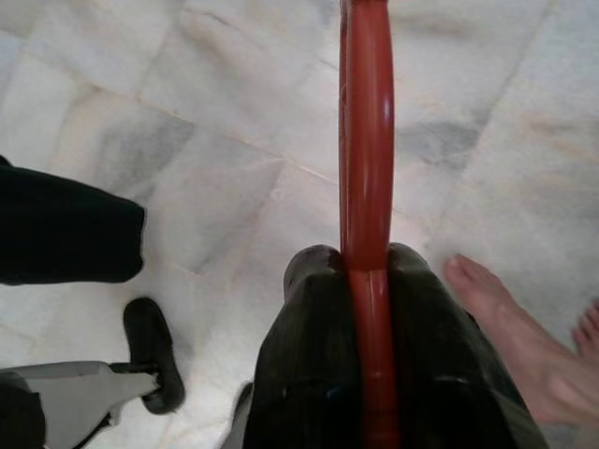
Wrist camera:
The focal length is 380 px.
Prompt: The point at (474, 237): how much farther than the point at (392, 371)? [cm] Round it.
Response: Roughly 57 centimeters farther from the camera.

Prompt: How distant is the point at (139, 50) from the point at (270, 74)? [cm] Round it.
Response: The distance is about 26 centimeters.

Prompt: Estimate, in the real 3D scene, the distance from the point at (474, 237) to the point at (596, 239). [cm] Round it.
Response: Looks like 20 centimeters.

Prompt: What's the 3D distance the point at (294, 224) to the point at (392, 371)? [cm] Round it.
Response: Around 60 centimeters.

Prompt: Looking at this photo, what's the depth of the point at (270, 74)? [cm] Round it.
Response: Approximately 69 centimeters.

